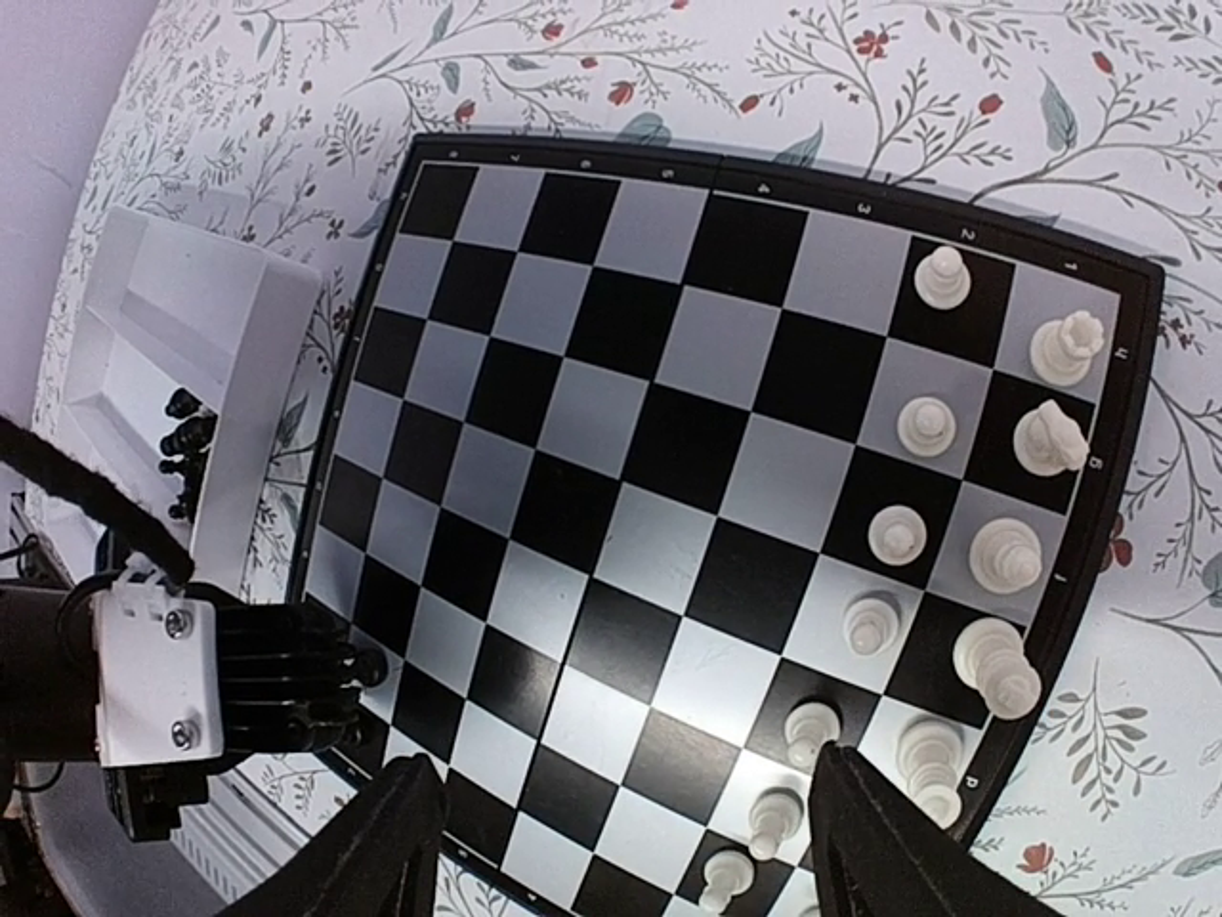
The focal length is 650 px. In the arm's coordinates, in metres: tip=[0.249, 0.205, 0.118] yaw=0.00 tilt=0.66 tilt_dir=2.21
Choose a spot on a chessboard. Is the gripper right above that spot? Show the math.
Chessboard: pixel (673, 449)
Spot straight below the gripper: (758, 657)
Offset right in the picture: about -0.025 m
Offset up in the picture: about 0.061 m
Picture right, in the arm's axes = (cos(yaw), sin(yaw)) = (cos(0.00), sin(0.00)) = (1.000, 0.000)
Picture up, in the arm's axes = (-sin(yaw), cos(yaw)) = (0.000, 1.000)
Move = offset right * picture right + offset up * picture up = -0.025 * (1.000, 0.000) + 0.061 * (0.000, 1.000) = (-0.025, 0.061) m
Goal = tip + move = (0.249, 0.205) + (-0.025, 0.061) = (0.224, 0.266) m
Distance to move = sqrt((-0.025)^2 + 0.061^2) = 0.066 m
Lined up (within 0.02 m)? 0.066 >= 0.02, so no
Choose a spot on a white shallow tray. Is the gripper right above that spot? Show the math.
White shallow tray: pixel (188, 306)
Spot straight below the gripper: (758, 657)
Offset right in the picture: about -0.345 m
Offset up in the picture: about 0.171 m
Picture right, in the arm's axes = (cos(yaw), sin(yaw)) = (cos(0.00), sin(0.00)) = (1.000, 0.000)
Picture up, in the arm's axes = (-sin(yaw), cos(yaw)) = (0.000, 1.000)
Move = offset right * picture right + offset up * picture up = -0.345 * (1.000, 0.000) + 0.171 * (0.000, 1.000) = (-0.345, 0.171) m
Goal = tip + move = (0.249, 0.205) + (-0.345, 0.171) = (-0.096, 0.376) m
Distance to move = sqrt((-0.345)^2 + 0.171^2) = 0.385 m
Lined up (within 0.02 m)? 0.385 >= 0.02, so no
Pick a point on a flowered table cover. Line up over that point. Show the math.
Flowered table cover: pixel (264, 119)
Spot straight below the gripper: (758, 657)
Offset right in the picture: about -0.286 m
Offset up in the picture: about 0.284 m
Picture right, in the arm's axes = (cos(yaw), sin(yaw)) = (cos(0.00), sin(0.00)) = (1.000, 0.000)
Picture up, in the arm's axes = (-sin(yaw), cos(yaw)) = (0.000, 1.000)
Move = offset right * picture right + offset up * picture up = -0.286 * (1.000, 0.000) + 0.284 * (0.000, 1.000) = (-0.286, 0.284) m
Goal = tip + move = (0.249, 0.205) + (-0.286, 0.284) = (-0.037, 0.489) m
Distance to move = sqrt((-0.286)^2 + 0.284^2) = 0.403 m
Already lined up (within 0.02 m)? 0.403 >= 0.02, so no
